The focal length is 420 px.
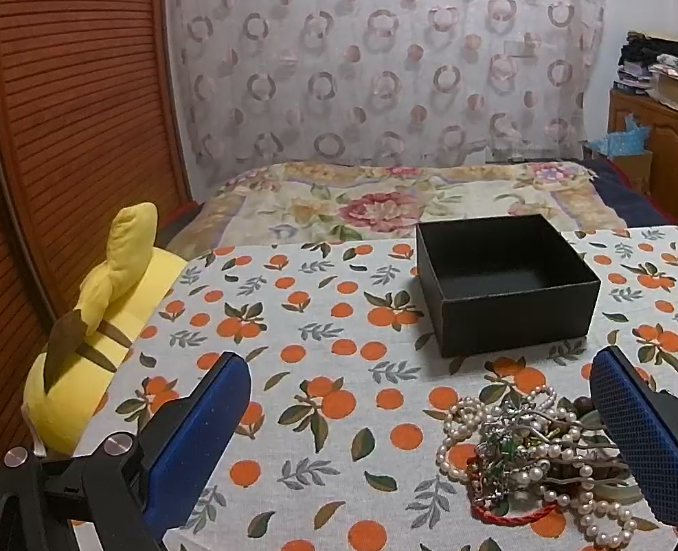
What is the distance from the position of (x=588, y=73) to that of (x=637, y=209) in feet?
4.072

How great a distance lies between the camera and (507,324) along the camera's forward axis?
29.6cm

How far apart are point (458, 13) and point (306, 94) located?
2.912ft

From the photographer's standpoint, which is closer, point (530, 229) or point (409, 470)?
point (409, 470)

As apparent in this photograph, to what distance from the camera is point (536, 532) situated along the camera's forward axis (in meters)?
0.184

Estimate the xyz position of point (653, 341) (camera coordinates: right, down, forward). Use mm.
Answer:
(261, 63, 283)

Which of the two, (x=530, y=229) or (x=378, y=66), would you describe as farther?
(x=378, y=66)

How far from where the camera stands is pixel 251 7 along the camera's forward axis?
181.3 centimetres

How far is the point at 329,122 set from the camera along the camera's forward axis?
2.110 m

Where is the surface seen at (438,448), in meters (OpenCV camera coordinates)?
(0.059, 0.111, 0.247)

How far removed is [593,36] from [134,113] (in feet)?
7.118

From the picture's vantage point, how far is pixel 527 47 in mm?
1780

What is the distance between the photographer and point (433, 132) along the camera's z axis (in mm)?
2093

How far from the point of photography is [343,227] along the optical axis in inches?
46.27

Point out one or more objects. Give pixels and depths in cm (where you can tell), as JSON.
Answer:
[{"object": "yellow plush toy", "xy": [99, 317], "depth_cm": 50.4}, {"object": "empty black box", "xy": [507, 283]}]

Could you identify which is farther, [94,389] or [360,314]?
[94,389]

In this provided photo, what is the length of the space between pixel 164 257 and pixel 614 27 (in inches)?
94.46

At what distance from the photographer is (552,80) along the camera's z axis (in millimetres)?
1838
